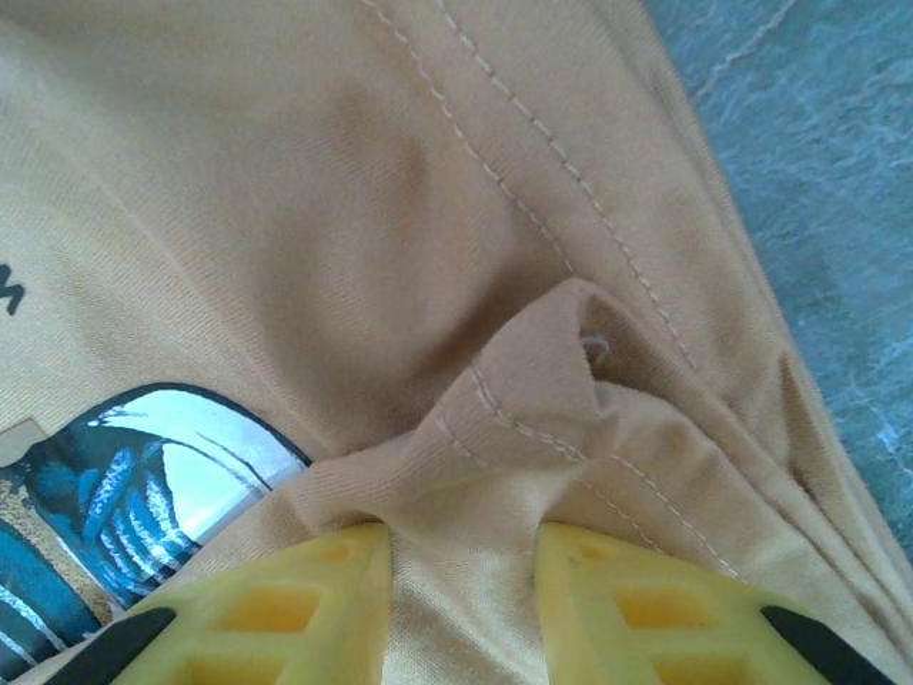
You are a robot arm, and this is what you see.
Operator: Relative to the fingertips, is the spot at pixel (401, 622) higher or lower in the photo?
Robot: Lower.
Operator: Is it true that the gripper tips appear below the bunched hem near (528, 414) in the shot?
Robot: Yes.
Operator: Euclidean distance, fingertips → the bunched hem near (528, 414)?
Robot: 3.3 centimeters.
